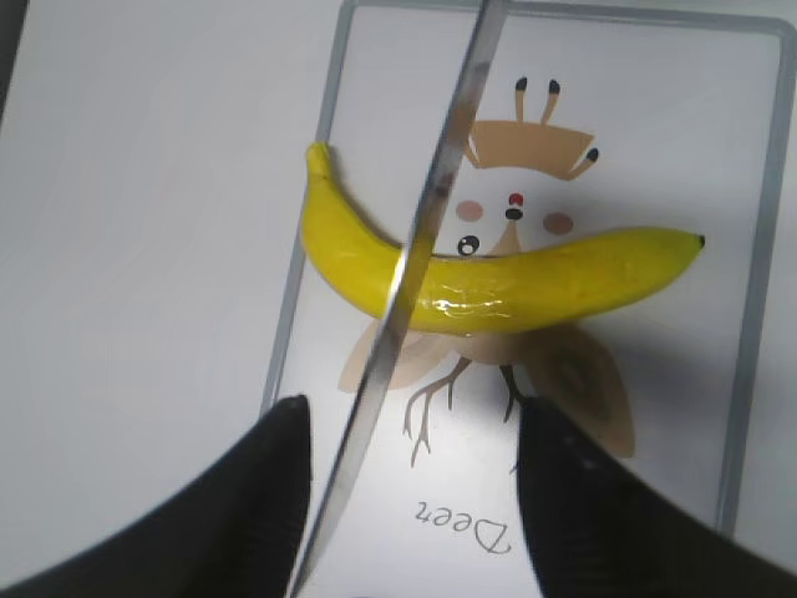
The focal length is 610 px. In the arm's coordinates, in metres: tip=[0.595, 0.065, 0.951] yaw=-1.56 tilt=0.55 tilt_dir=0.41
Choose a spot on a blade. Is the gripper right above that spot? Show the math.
Blade: pixel (424, 238)
Spot straight below the gripper: (493, 401)
Gap right in the picture ≈ -0.032 m
Gap up in the picture ≈ 0.078 m
Picture right, in the arm's axes = (cos(yaw), sin(yaw)) = (cos(-1.56), sin(-1.56)) = (0.011, -1.000)
Picture up, in the arm's axes = (-sin(yaw), cos(yaw)) = (1.000, 0.011)
Move = gap right × picture right + gap up × picture up = -0.032 × (0.011, -1.000) + 0.078 × (1.000, 0.011) = (0.078, 0.033) m
New position = tip + move = (0.595, 0.065) + (0.078, 0.033) = (0.673, 0.098) m
Length of the move = √(0.078² + 0.033²) = 0.085 m
Lined up (within 0.02 m)? 0.085 ≥ 0.02, so no
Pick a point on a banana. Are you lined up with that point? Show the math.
Banana: pixel (523, 287)
Spot straight below the gripper: (493, 401)
Gap right in the picture ≈ 0.017 m
Gap up in the picture ≈ 0.049 m
Picture right, in the arm's axes = (cos(yaw), sin(yaw)) = (cos(-1.56), sin(-1.56)) = (0.011, -1.000)
Picture up, in the arm's axes = (-sin(yaw), cos(yaw)) = (1.000, 0.011)
Move = gap right × picture right + gap up × picture up = 0.017 × (0.011, -1.000) + 0.049 × (1.000, 0.011) = (0.049, -0.016) m
New position = tip + move = (0.595, 0.065) + (0.049, -0.016) = (0.644, 0.049) m
Length of the move = √(0.049² + (-0.016)²) = 0.052 m
Lined up (within 0.02 m)? 0.052 ≥ 0.02, so no
